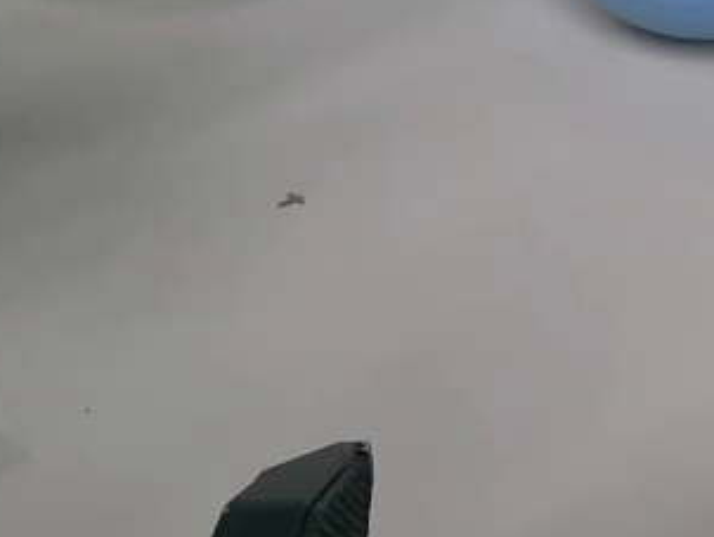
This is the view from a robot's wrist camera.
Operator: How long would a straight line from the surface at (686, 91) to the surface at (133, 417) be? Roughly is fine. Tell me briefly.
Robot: The Euclidean distance from the surface at (686, 91) to the surface at (133, 417) measures 22 centimeters.
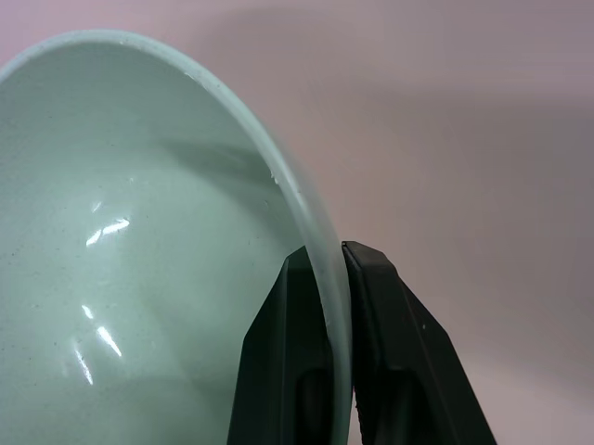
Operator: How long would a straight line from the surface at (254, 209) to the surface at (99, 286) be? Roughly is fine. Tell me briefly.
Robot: The Euclidean distance from the surface at (254, 209) to the surface at (99, 286) measures 7 centimeters.
